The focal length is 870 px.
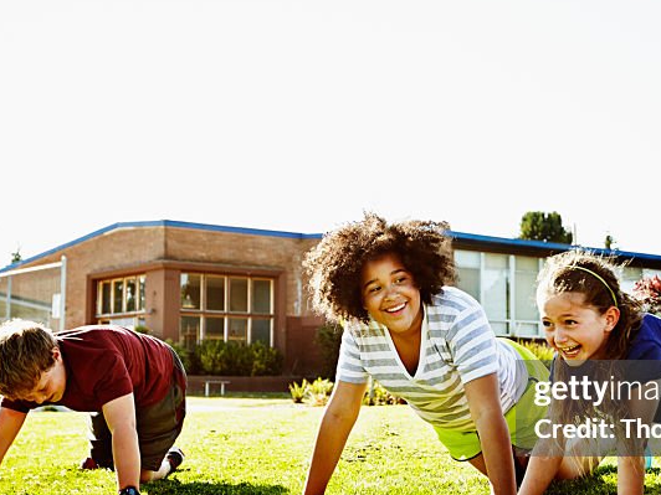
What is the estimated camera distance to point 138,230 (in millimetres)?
27620

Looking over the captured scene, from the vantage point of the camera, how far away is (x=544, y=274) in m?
4.15

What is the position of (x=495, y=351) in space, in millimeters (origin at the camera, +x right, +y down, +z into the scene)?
(871, 553, 4520)

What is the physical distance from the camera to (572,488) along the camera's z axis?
5.11 metres

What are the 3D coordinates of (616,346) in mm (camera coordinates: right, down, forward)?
(1272, 443, 3764)

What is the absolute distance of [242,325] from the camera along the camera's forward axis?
27257 mm

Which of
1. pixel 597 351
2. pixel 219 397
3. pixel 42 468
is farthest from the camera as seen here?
pixel 219 397

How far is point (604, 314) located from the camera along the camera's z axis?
12.5ft

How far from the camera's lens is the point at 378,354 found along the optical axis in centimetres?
482

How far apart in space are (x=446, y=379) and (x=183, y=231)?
22.4 metres

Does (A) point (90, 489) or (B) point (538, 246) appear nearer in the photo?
(A) point (90, 489)

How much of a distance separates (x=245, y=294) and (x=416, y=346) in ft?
75.4

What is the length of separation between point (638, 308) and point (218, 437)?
651 cm

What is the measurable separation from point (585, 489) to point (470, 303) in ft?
4.50

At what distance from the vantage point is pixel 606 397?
382cm

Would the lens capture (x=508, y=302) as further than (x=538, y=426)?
Yes

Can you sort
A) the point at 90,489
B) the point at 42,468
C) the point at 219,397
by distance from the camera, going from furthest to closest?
1. the point at 219,397
2. the point at 42,468
3. the point at 90,489

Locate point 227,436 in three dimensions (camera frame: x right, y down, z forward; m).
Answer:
(-1.13, 2.11, 9.71)

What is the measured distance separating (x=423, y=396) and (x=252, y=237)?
73.3 ft

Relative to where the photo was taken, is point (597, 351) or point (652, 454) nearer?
point (597, 351)

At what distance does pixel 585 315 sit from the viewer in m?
3.77

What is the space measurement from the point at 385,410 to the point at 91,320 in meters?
19.1

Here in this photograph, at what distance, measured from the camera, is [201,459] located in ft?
24.4
